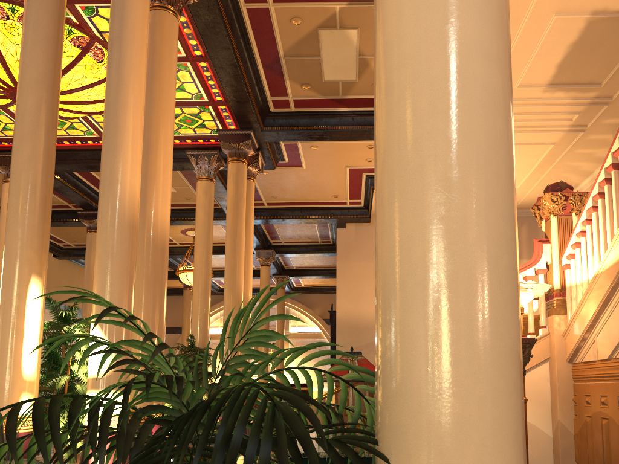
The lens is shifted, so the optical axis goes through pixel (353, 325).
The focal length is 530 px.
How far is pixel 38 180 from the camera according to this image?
4.80 m

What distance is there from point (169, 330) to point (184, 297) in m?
5.29

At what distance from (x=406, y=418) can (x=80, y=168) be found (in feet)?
40.4

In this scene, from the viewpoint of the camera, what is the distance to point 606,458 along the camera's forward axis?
15.0 ft

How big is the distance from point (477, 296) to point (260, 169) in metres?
10.3

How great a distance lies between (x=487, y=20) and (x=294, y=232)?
16263 millimetres

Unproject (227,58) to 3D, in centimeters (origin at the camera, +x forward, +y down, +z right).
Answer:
(763, -388, -185)

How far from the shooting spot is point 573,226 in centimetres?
556

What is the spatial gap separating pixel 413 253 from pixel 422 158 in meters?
0.22

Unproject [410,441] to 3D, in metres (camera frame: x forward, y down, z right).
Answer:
(1.13, 0.25, 0.13)

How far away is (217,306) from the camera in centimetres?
2655

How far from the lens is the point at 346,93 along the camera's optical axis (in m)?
9.13

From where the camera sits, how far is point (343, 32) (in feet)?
24.7

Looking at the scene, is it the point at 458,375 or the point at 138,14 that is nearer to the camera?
the point at 458,375

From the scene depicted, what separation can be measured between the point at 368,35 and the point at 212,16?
222 centimetres

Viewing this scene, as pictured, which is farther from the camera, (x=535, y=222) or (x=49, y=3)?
(x=535, y=222)

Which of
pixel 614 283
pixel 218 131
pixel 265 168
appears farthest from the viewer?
pixel 265 168

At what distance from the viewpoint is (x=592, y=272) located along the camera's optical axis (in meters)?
4.84

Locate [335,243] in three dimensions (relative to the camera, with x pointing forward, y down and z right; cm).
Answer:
(1822, -286, -58)

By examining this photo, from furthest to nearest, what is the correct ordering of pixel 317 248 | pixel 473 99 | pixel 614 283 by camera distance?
pixel 317 248, pixel 614 283, pixel 473 99

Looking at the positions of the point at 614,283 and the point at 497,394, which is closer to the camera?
the point at 497,394

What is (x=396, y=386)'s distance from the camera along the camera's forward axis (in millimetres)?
1174

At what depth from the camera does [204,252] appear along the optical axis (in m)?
10.4
